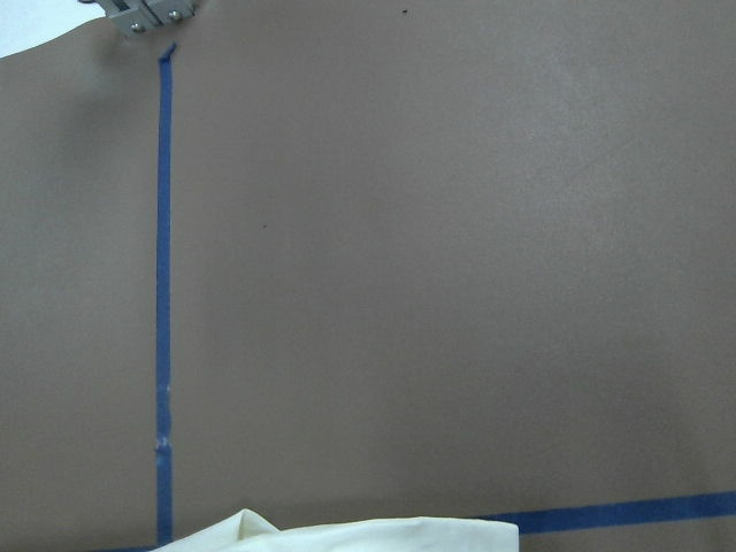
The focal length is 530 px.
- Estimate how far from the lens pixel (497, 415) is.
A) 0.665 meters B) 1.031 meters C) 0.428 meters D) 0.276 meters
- D
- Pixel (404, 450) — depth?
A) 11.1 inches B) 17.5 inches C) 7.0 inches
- A
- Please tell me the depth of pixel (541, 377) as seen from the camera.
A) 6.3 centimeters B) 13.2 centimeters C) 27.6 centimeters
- C
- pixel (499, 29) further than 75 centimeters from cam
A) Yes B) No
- B
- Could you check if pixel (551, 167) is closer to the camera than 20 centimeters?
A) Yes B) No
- B
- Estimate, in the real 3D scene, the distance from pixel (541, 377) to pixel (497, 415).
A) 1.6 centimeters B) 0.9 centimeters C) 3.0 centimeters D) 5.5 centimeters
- C
